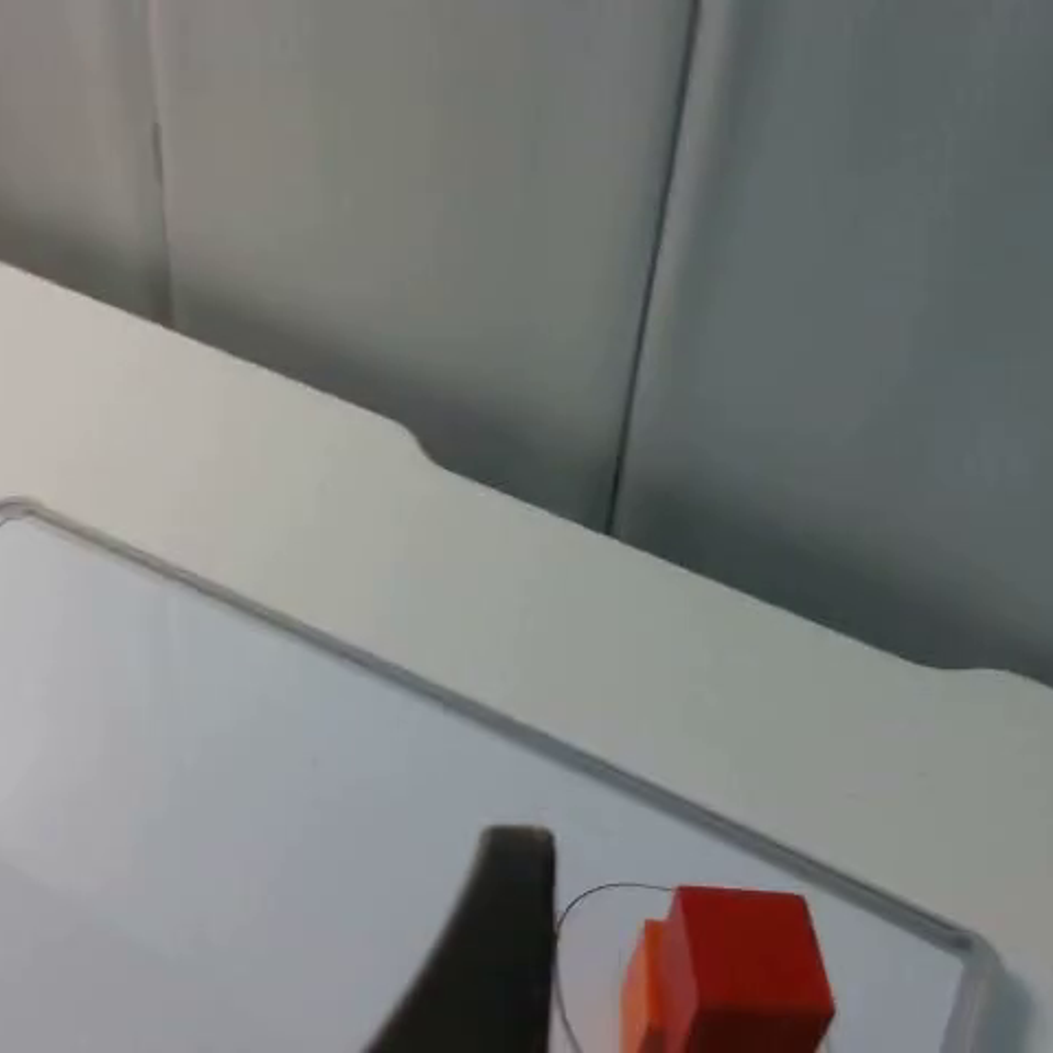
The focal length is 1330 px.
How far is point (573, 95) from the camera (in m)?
0.773
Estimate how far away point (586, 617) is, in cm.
77.7
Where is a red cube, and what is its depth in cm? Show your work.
Pixel: (744, 986)
Endpoints: (663, 969), (823, 969)
Span in pixels = 823 - 663 = 160 px
True span ≈ 5.7 cm
Depth = focal length * true span / span in pixels = 1330 * 5.7 / 160 = 47.4 cm
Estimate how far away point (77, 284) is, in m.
1.096
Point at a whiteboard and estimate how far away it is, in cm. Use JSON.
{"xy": [145, 821], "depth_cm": 61.5}
